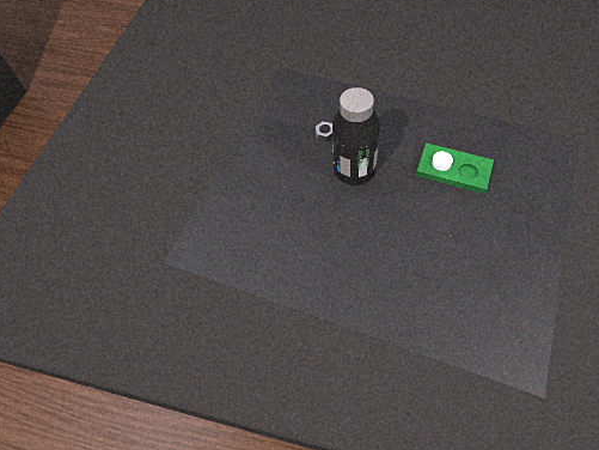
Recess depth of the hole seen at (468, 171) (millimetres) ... 5 millimeters
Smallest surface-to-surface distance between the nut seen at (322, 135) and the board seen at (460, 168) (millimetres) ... 96 millimeters
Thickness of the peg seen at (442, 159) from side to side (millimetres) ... 19 millimeters
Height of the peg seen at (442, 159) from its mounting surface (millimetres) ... 7 millimeters
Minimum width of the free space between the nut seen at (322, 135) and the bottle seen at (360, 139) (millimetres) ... 23 millimeters
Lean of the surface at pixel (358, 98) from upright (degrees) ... 90 degrees
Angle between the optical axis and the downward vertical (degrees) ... 30 degrees
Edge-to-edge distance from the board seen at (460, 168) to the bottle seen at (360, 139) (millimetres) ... 41 millimeters
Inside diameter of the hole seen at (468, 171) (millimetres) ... 19 millimeters
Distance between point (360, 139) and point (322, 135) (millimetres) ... 93 millimeters
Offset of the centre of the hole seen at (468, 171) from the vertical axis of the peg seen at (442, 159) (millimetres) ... 27 millimeters
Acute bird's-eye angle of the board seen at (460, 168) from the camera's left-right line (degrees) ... 21 degrees
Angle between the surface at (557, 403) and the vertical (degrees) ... 90 degrees
